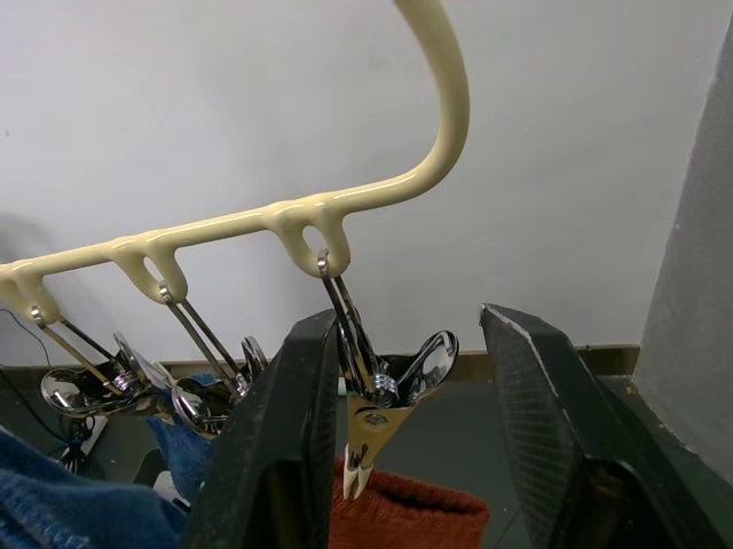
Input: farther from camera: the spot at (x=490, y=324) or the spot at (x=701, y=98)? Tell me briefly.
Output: The more distant is the spot at (x=701, y=98).
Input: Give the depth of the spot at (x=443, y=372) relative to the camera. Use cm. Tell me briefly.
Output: Roughly 12 cm from the viewpoint.
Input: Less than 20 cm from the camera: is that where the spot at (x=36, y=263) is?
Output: Yes.
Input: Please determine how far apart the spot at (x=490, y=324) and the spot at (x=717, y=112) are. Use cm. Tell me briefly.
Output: I'd say 74 cm.
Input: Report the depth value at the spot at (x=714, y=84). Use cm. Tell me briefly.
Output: Depth: 62 cm.
